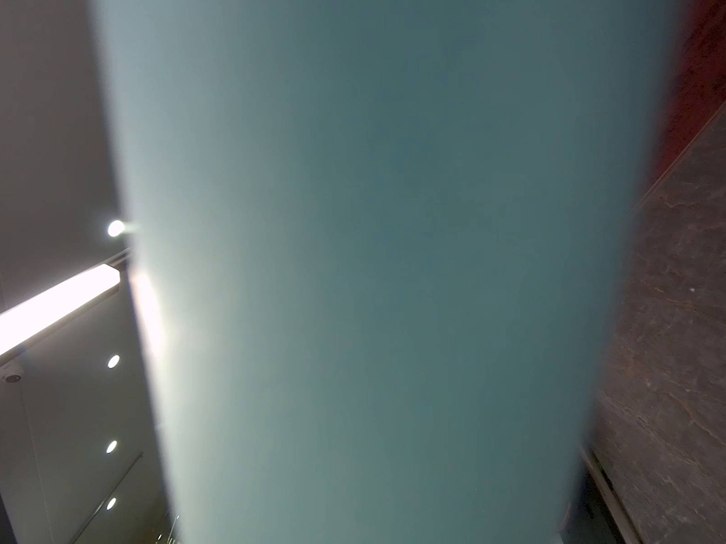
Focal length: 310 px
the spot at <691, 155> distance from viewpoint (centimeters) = 48.5
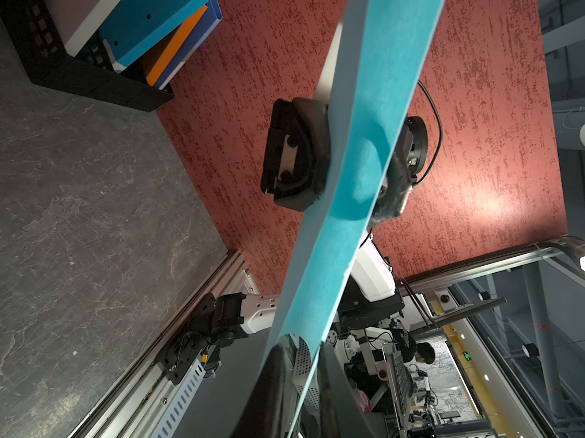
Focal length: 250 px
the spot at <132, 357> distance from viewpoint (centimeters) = 44.3
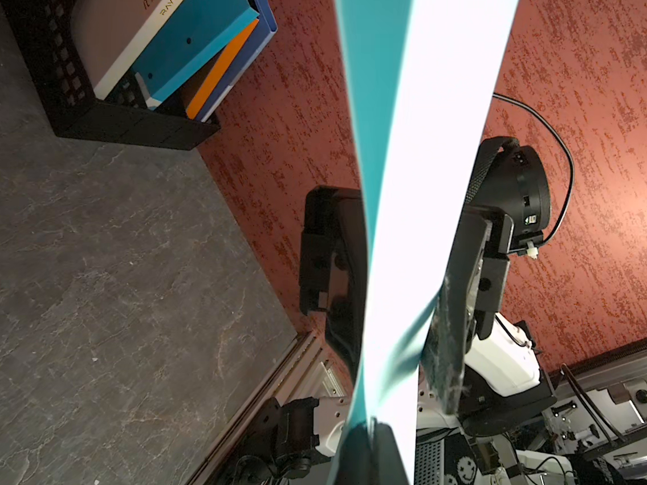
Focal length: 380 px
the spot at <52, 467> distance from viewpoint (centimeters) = 43.7
